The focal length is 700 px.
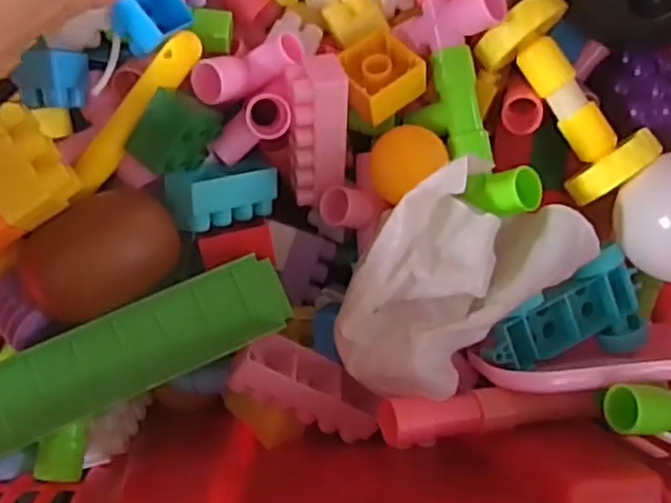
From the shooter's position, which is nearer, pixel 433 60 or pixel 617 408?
pixel 617 408

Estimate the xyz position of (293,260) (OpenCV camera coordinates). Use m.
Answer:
(-0.021, 0.004, 0.350)

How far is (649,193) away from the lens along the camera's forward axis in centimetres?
30.8

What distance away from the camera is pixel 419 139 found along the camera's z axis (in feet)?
1.054

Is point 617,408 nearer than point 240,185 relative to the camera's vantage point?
Yes

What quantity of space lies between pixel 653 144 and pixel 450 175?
103 millimetres

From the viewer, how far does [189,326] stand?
301 mm

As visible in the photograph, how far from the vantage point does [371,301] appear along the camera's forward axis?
0.289 m

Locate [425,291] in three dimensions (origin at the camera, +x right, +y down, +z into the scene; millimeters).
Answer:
(37, 16, 287)

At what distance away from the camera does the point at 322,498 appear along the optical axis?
0.278m

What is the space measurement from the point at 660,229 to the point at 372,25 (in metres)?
0.159

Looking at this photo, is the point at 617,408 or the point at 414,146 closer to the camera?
the point at 617,408

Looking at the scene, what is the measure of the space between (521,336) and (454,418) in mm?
58

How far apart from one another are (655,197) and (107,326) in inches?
9.51

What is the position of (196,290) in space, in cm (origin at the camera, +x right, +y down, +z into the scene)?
(-6.0, 1.7, 30.4)

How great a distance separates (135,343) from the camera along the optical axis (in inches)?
11.66

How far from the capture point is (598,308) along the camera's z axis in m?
0.339

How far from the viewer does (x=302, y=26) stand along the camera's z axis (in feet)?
1.119

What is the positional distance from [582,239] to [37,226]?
22.5 cm

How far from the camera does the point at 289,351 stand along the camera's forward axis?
32.3cm

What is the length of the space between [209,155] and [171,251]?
0.049 meters
